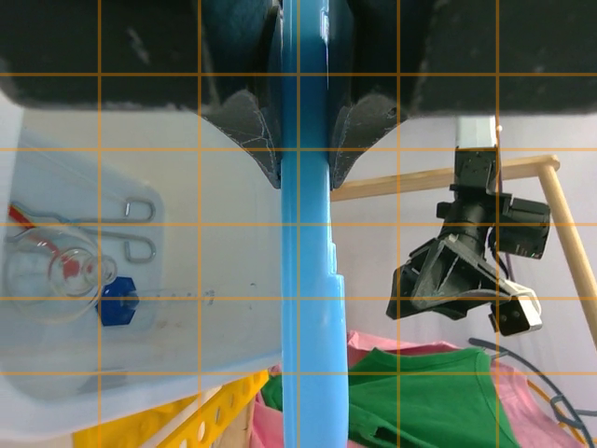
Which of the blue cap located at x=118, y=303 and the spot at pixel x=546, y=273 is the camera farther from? spot at pixel x=546, y=273
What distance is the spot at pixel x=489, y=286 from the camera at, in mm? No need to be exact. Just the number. 396
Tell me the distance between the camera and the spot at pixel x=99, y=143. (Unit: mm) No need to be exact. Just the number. 393
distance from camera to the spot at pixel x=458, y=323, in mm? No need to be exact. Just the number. 725
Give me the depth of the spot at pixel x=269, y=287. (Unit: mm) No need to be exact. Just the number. 346
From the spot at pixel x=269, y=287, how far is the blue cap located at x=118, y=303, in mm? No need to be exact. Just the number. 169
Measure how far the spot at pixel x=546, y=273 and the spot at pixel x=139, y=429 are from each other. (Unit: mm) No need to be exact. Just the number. 747
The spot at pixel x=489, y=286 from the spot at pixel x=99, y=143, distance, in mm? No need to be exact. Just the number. 453
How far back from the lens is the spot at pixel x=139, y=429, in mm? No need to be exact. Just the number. 384
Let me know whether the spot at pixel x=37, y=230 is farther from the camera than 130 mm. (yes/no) Yes.
